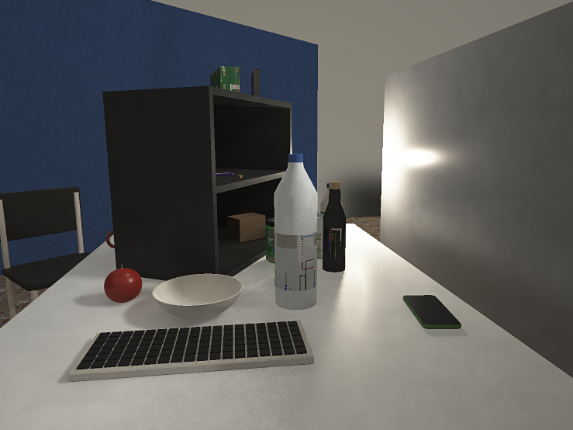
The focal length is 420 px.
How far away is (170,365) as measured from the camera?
2.030 feet

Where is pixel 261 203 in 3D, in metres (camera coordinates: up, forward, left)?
(0.039, 1.449, 0.086)

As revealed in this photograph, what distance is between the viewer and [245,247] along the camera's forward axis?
1268mm

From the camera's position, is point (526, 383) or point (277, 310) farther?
point (277, 310)

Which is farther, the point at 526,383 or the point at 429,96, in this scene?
the point at 429,96

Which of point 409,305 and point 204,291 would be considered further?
point 204,291

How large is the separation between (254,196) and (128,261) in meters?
0.523

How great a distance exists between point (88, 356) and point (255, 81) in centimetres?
190.8

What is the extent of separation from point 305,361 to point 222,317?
235 mm

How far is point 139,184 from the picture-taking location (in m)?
1.003

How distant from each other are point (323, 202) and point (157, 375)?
749mm

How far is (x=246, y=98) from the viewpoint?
3.475 ft

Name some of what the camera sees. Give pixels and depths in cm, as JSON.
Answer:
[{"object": "bottle", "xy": [295, 238], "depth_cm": 82.0}, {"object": "bowl", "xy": [198, 294], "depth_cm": 90.3}, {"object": "keyboard", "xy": [192, 350], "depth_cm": 65.7}]

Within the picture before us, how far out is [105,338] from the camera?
2.294 feet

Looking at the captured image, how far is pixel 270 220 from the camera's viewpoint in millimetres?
1159

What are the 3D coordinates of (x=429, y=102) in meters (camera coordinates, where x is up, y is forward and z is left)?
(0.337, 1.246, -0.431)

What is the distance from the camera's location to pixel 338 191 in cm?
105.9

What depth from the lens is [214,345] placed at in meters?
0.673
